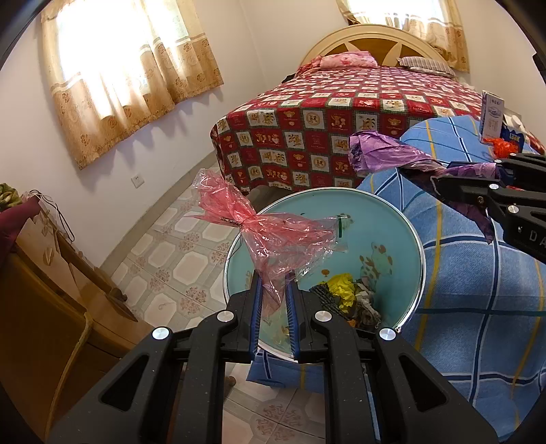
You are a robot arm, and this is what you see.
Of the two, pixel (359, 232) and pixel (286, 180), the farther is pixel (286, 180).
The distance from the camera to pixel (170, 118) is 1423 mm.
The distance between the lens and pixel (338, 200) is 285 mm.
From the viewpoint of this photo, pixel (421, 235) is 213 mm away.
In camera coordinates, pixel (299, 47) has a depth of 1918 mm.
The range from the camera to pixel (137, 90) is 1006 mm.
